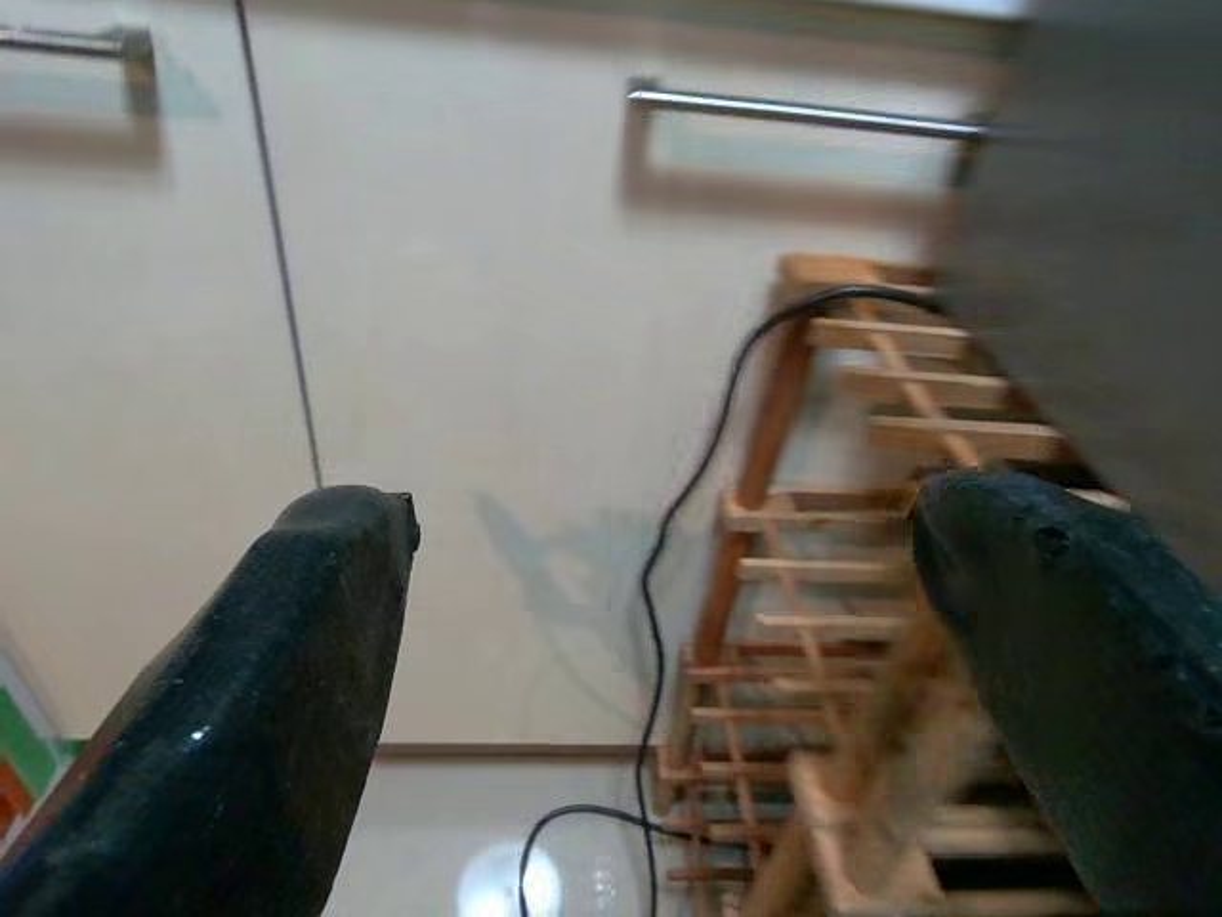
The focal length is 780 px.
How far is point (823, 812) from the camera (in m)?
0.378
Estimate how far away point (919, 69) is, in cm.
39.4
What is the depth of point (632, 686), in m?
0.731
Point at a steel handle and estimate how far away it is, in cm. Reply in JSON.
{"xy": [646, 94], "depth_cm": 38.8}
